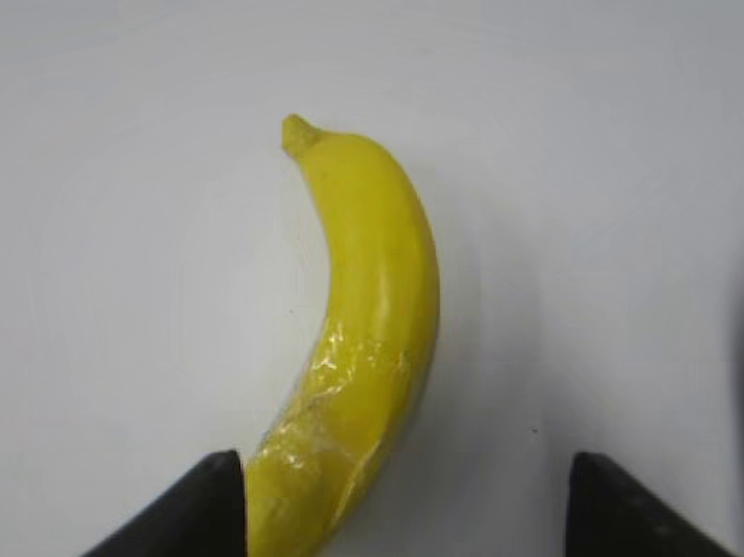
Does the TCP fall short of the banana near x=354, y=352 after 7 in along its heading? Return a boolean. False
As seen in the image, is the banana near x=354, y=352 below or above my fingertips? Above
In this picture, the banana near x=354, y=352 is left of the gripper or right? Left
